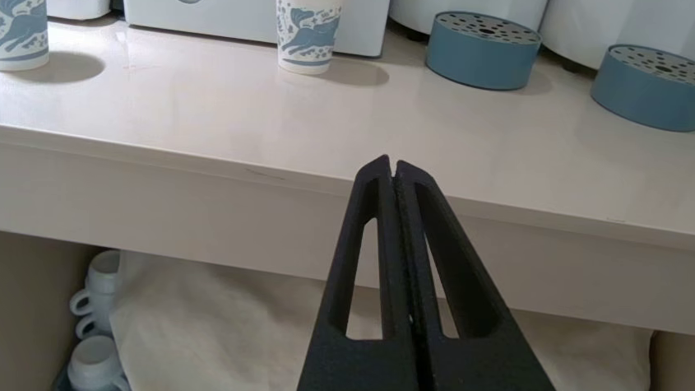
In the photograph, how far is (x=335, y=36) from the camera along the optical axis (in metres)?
0.57

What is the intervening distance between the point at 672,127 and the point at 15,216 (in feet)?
1.99

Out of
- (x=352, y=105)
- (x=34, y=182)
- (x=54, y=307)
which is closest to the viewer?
(x=34, y=182)

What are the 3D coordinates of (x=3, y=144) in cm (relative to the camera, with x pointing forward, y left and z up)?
(38.3, 24.5, 3.6)

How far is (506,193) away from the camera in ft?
1.29

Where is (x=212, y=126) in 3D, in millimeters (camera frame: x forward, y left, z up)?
(415, 103, 53)

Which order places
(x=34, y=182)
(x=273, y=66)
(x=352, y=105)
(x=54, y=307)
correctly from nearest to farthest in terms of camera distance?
(x=34, y=182)
(x=352, y=105)
(x=273, y=66)
(x=54, y=307)

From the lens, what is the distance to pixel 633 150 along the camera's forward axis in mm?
491

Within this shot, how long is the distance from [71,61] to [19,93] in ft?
0.25

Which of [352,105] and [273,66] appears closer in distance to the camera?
[352,105]

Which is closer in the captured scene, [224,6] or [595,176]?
[595,176]

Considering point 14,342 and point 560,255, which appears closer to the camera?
point 560,255

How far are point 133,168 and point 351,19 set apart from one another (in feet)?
0.95

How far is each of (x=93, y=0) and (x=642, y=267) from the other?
0.57 meters

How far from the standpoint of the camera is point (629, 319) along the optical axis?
442 millimetres

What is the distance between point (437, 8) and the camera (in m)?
0.64

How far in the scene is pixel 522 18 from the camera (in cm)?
64.6

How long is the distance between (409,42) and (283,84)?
0.757 feet

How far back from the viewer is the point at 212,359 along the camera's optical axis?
66.1 centimetres

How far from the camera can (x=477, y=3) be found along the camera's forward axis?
62.8cm

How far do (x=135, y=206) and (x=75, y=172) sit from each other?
0.05 metres

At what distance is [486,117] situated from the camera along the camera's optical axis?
507 millimetres

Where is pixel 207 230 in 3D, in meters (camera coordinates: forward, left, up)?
(0.414, 0.107, -0.026)
